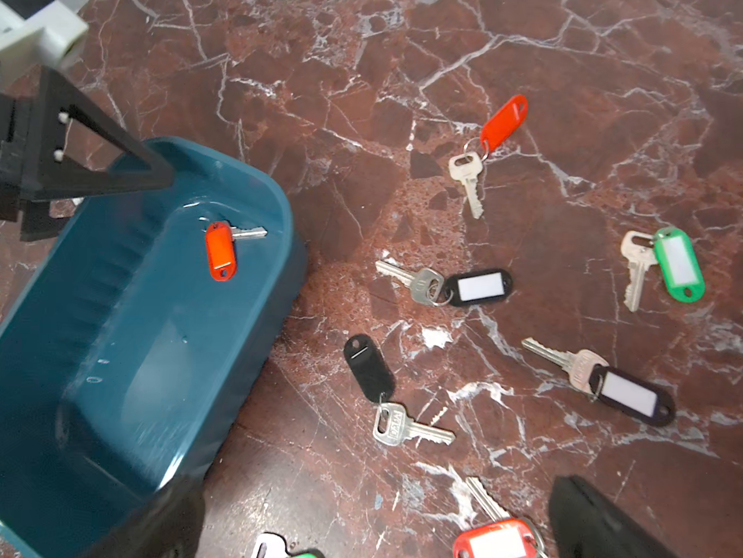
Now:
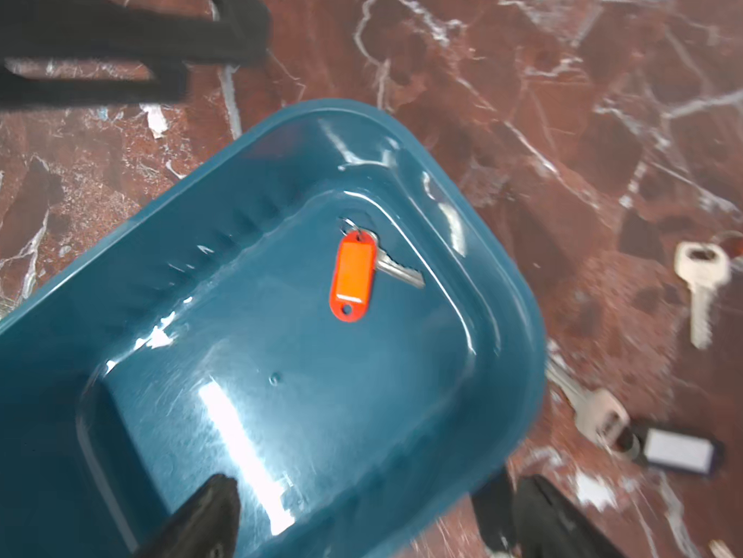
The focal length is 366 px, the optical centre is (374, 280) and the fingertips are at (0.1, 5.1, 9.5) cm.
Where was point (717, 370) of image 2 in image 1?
[494, 227]
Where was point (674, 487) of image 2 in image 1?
[487, 312]
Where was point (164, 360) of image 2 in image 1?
[111, 370]
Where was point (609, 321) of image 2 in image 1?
[417, 224]
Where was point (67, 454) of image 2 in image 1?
[59, 460]
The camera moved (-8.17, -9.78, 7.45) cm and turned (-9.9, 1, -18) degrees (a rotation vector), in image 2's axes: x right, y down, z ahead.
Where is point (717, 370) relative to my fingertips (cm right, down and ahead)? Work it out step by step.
In image 1: (494, 227)
Lens distortion: small
Without the rotation = (494, 227) rotated by (9.9, -1, 18) degrees = (511, 202)
Shift in x = 511 − 717 = -206 px
Pixels from centre = 511 − 374 = 137 px
Depth = (focal length × move right − pixels from centre × move ahead) / shift = (366 × (-8.17) − 137 × 7.45) / (-206) = (-2990.22 − 1020.65) / (-206) = -4010.87 / (-206) = 19.5 cm
Right of the camera ≈ 18.3 cm
Down from the camera ≈ 4.4 cm
Offset = (right, down, depth) − fingertips = (18.3, 4.4, 19.5) − (0.1, 5.1, 9.5) = (18.2, -0.7, 10.0) cm
Between the fingers? no
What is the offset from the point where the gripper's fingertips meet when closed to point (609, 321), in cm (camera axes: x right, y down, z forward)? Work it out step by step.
In image 1: (417, 224)
Lens distortion: small
Without the rotation = (417, 224) rotated by (9.9, -1, 18) degrees = (438, 174)
Shift in x = 438 − 609 = -171 px
Pixels from centre = 438 − 374 = 64 px
Depth = (focal length × move right − pixels from centre × move ahead) / shift = (366 × (-8.17) − 64 × 7.45) / (-171) = (-2990.22 − 476.8) / (-171) = -3467.02 / (-171) = 20.3 cm
Right of the camera ≈ 13.0 cm
Down from the camera ≈ 2.1 cm
Offset = (right, down, depth) − fingertips = (13.0, 2.1, 20.3) − (0.1, 5.1, 9.5) = (12.9, -3.0, 10.8) cm
Between the fingers? no
